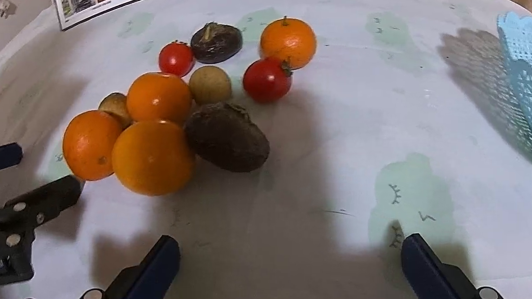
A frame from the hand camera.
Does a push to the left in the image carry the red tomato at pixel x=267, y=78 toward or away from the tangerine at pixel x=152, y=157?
toward
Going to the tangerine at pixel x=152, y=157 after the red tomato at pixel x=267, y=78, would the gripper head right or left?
left
